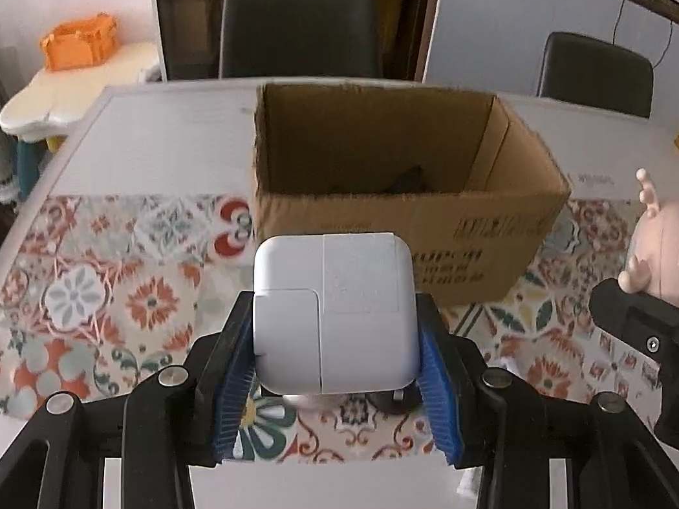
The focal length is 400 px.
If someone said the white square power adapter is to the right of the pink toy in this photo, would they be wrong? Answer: yes
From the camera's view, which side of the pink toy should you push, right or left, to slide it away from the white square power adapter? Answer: left
